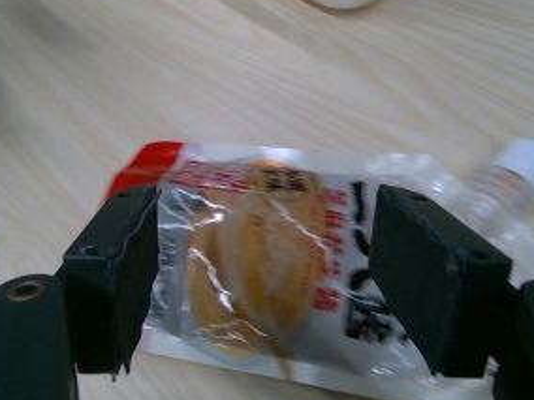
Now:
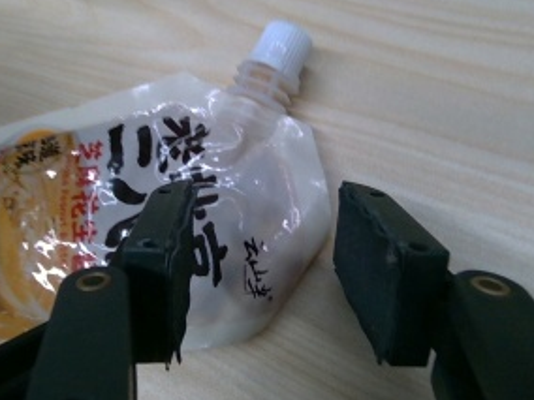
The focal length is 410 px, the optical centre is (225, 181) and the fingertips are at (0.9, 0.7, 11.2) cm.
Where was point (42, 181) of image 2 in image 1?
[292, 211]
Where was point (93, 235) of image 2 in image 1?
[336, 274]
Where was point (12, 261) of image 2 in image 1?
[253, 274]
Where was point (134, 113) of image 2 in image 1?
[373, 175]
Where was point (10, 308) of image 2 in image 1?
[243, 315]
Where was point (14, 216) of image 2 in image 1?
[259, 234]
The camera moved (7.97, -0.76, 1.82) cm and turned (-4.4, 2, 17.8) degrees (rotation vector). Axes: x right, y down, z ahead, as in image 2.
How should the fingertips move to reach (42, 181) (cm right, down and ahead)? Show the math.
Match in image 1: (292, 211)
Lens distortion: small
Corrected for the turn = (292, 211) rotated by (4.4, -2, -17.8) degrees = (279, 160)
Parallax in x = 279 - 42 = 237 px
Pixels from centre = 279 - 225 = 54 px
Depth = (focal length × move right - pixels from centre × move ahead) / parallax = (410 × 7.97 - 54 × 1.82) / 237 = (3267.7 - 98.28) / 237 = 3169.42 / 237 = 13.4 cm
Right of the camera = (x - centre x) × depth / focal length = (42 - 225) × 13.4 / 410 = -6.0 cm
Down from the camera = (y - centre y) × depth / focal length = (181 - 181) × 13.4 / 410 = 0.0 cm
Offset = (right, down, depth) - fingertips = (-6.0, 0.0, 13.4) - (0.9, 0.7, 11.2) = (-6.9, -0.7, 2.2) cm
Would closing now pinch that exact spot? no
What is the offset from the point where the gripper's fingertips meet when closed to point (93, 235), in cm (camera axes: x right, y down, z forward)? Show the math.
Match in image 1: (336, 274)
Lens distortion: small
Corrected for the turn = (336, 274) rotated by (4.4, -2, -17.8) degrees = (338, 206)
Parallax in x = 338 - 93 = 245 px
Pixels from centre = 338 - 225 = 113 px
Depth = (focal length × move right - pixels from centre × move ahead) / parallax = (410 × 7.97 - 113 × 1.82) / 245 = (3267.7 - 205.66) / 245 = 3062.04 / 245 = 12.5 cm
Right of the camera = (x - centre x) × depth / focal length = (93 - 225) × 12.5 / 410 = -4.0 cm
Down from the camera = (y - centre y) × depth / focal length = (235 - 181) × 12.5 / 410 = 1.6 cm
Offset = (right, down, depth) - fingertips = (-4.0, 1.6, 12.5) - (0.9, 0.7, 11.2) = (-4.9, 0.9, 1.3) cm
Would closing now pinch that exact spot? maybe
